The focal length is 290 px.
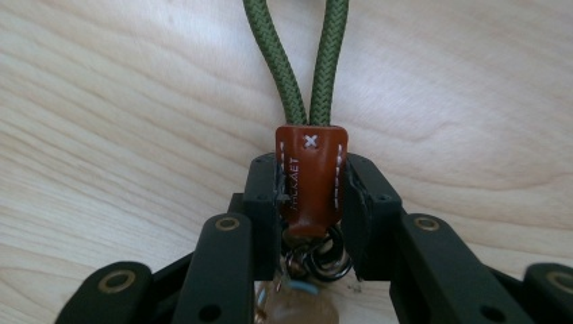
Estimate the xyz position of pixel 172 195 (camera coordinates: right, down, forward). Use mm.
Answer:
(-47, 14, 121)

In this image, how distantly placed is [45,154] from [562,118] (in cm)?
21.0

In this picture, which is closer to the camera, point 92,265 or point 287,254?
point 287,254

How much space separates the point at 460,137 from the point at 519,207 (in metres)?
0.039

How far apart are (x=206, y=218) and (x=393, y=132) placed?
0.084 meters

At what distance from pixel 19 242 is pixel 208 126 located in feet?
0.309

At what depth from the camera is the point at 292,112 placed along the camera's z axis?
0.090m

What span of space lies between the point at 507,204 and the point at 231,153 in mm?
116

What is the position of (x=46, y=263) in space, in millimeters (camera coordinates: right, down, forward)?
(-101, 43, 123)

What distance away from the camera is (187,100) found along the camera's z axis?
0.117 m

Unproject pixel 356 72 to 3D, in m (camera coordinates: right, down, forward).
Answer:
(0.028, -0.035, 0.116)

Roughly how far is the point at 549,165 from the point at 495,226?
3.3cm

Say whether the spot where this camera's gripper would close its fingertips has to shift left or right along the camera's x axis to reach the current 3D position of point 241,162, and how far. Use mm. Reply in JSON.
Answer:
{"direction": "left", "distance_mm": 27}

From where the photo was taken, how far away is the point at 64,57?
11.5 centimetres

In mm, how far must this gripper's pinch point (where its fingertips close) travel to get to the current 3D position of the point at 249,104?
38

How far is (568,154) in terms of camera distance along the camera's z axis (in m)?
0.119

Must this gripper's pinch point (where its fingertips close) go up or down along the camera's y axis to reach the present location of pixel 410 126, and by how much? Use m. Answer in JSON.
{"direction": "up", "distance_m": 0.021}

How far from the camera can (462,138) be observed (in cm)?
11.8

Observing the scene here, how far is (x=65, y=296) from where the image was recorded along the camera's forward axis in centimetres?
12.5

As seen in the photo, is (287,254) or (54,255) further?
(54,255)

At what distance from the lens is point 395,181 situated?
0.393ft

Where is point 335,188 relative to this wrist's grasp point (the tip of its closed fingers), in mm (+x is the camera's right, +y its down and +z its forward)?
(6, 2, -23)

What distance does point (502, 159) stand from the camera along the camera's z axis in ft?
0.390

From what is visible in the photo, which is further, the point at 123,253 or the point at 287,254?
the point at 123,253

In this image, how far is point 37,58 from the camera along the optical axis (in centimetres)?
11.6
